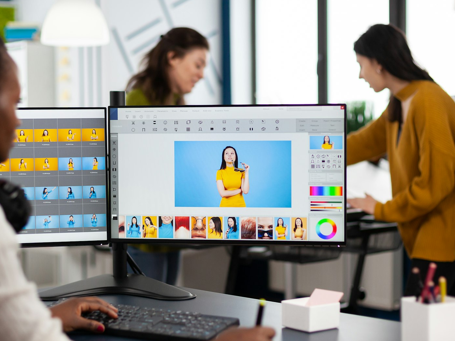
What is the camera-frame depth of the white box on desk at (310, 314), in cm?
124.0
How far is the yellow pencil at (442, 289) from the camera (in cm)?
106.5
